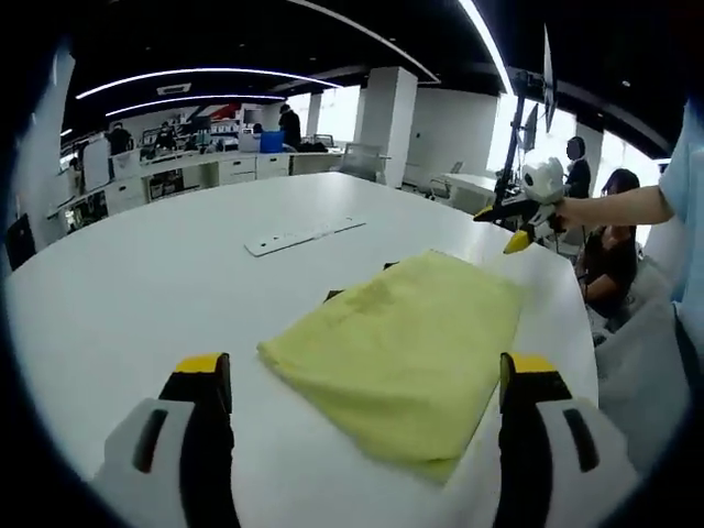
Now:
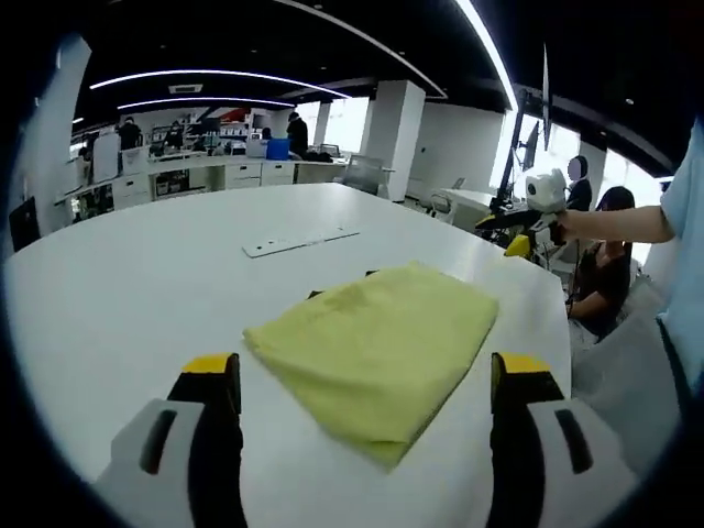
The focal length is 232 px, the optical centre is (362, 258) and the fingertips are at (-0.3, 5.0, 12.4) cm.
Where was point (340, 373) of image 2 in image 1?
[375, 386]
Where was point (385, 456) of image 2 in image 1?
[439, 476]
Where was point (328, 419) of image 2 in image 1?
[370, 442]
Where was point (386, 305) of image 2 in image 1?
[412, 301]
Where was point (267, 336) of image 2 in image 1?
[287, 350]
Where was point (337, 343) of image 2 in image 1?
[367, 351]
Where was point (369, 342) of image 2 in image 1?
[400, 346]
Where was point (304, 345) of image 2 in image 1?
[330, 357]
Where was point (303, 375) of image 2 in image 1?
[334, 394]
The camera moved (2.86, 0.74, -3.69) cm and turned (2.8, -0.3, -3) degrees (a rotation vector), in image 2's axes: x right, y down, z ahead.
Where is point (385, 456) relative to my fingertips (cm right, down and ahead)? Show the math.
In image 1: (439, 476)
Lens distortion: too large to triangulate
Depth: about 14.3 cm
Right of the camera: about 2.0 cm
Down from the camera: about 16.9 cm
Offset = (right, down, depth) - fingertips = (2.0, 16.9, 14.3) - (-0.3, 5.0, 12.4) = (2.3, 11.9, 1.9) cm
Is that point where the fingertips would close? no
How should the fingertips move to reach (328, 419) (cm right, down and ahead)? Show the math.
In image 1: (370, 442)
Lens distortion: too large to triangulate
Depth: about 16.8 cm
Right of the camera: about -3.0 cm
Down from the camera: about 14.3 cm
Offset = (right, down, depth) - fingertips = (-3.0, 14.3, 16.8) - (-0.3, 5.0, 12.4) = (-2.7, 9.3, 4.4) cm
Is that point where the fingertips would close? no
